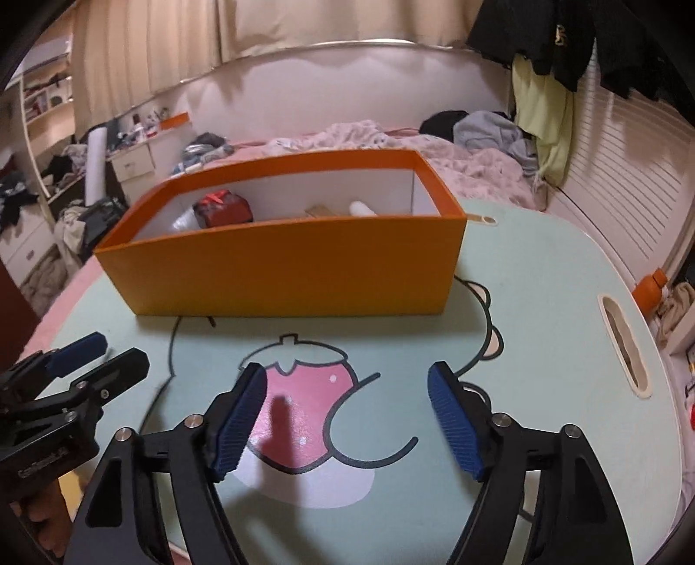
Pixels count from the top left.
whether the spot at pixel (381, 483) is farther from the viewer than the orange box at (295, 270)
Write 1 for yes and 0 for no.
0

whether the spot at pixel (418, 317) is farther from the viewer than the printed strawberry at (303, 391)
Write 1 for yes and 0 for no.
1

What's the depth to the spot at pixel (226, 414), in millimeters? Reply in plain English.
From the viewpoint of this photo, the spot at pixel (226, 414) is 75 millimeters away.

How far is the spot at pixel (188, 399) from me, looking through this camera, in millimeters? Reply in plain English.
The depth of the spot at pixel (188, 399) is 122 millimeters.

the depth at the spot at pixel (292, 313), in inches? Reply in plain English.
The estimated depth of the spot at pixel (292, 313) from the camera is 6.3 inches.

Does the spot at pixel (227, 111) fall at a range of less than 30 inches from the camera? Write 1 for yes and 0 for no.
0

